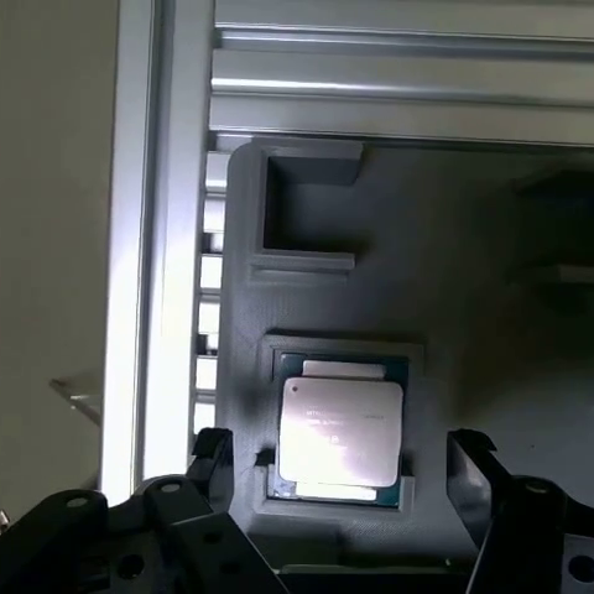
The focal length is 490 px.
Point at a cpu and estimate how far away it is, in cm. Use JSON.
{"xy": [342, 431], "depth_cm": 16.8}
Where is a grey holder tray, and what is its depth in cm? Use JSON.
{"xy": [460, 274], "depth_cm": 18.0}
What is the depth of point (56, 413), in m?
1.072
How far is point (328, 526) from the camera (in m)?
0.185
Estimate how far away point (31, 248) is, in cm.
107.1
